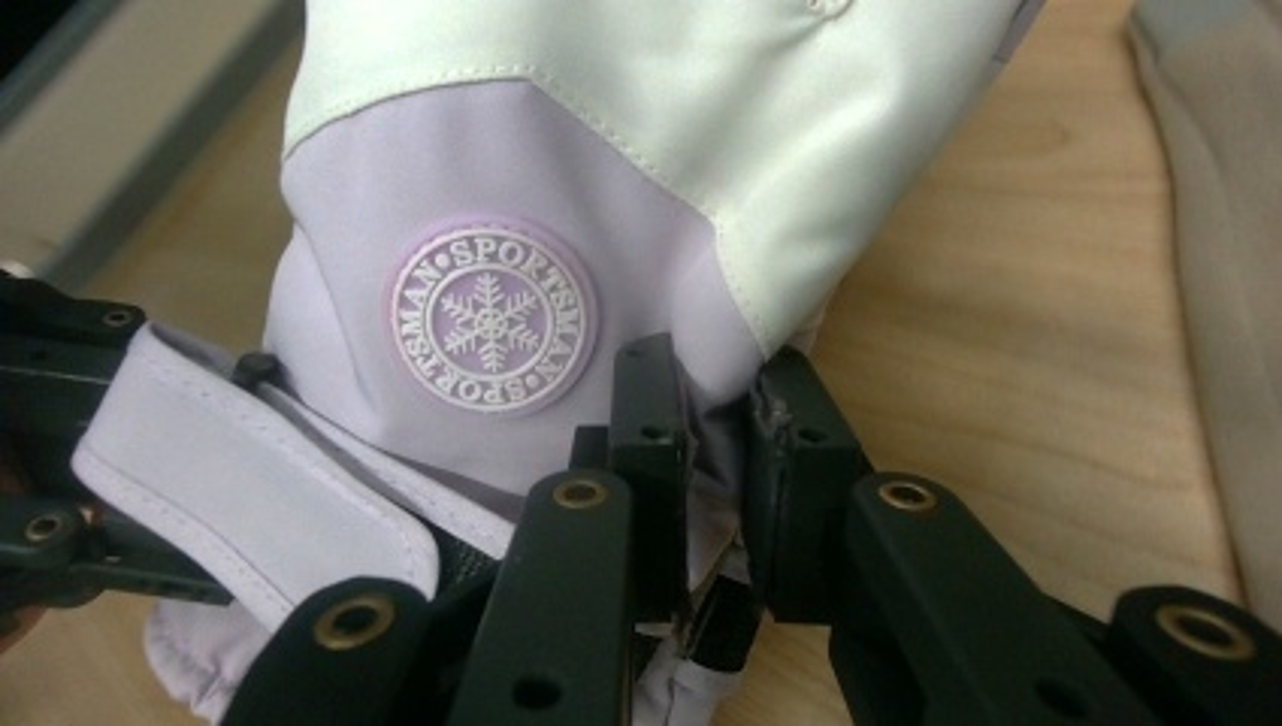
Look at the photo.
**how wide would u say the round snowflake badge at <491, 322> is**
2.7 centimeters

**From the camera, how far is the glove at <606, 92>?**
8.1 centimeters

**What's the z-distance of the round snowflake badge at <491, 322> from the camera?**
9.0 centimeters

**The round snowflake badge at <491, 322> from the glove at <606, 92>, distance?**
3.3 centimeters

